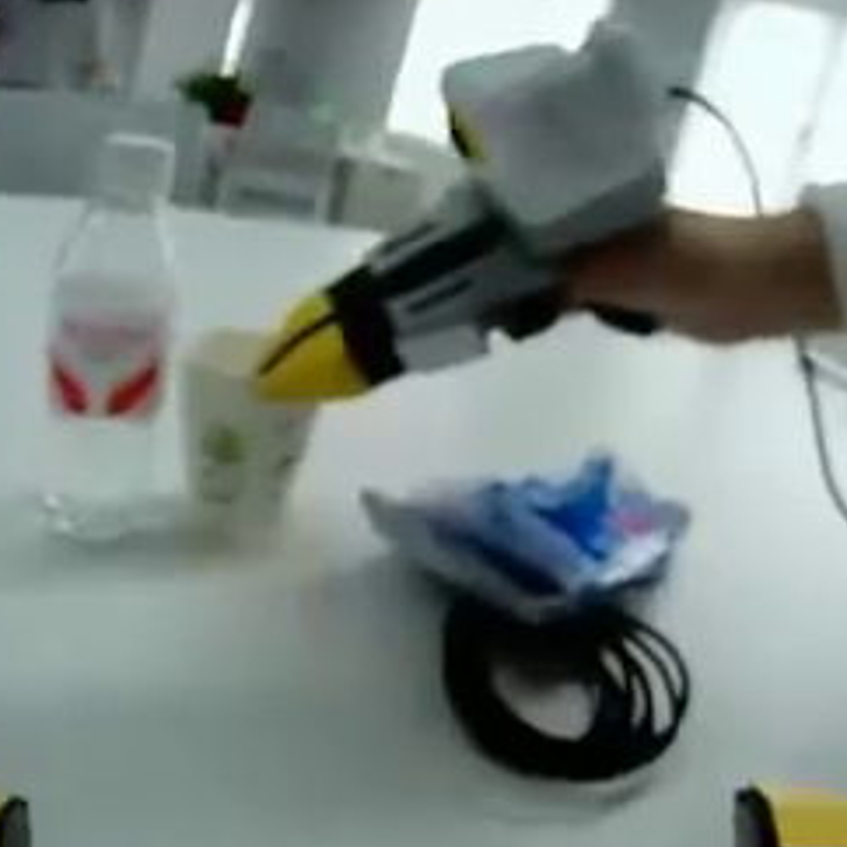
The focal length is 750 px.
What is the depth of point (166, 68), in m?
4.821
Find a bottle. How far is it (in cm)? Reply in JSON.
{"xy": [113, 316], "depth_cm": 27.9}
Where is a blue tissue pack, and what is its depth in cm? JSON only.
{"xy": [540, 551], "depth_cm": 31.2}
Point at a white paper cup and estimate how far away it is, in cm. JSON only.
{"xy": [243, 446], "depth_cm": 33.4}
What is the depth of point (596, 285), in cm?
26.9
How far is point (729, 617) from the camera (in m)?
0.412
